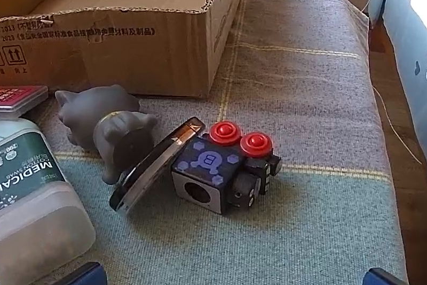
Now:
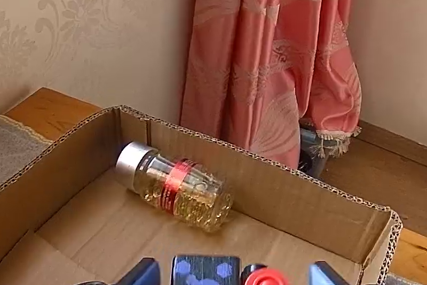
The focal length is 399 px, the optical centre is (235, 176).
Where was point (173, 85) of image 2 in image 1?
out of view
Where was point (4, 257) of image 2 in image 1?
hidden
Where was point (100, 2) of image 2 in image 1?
out of view
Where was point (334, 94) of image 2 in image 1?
out of view
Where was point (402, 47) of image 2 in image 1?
out of view
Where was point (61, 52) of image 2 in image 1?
out of view
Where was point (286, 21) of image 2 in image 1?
out of view
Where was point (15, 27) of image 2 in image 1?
out of view
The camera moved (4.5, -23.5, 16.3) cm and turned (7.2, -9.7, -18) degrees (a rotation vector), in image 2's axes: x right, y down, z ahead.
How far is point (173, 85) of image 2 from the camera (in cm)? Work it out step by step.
Match in image 1: out of view, so can't triangulate
Depth ≈ 87.3 cm
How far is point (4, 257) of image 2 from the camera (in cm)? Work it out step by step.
Match in image 1: hidden, so can't triangulate
Depth ≈ 26.4 cm
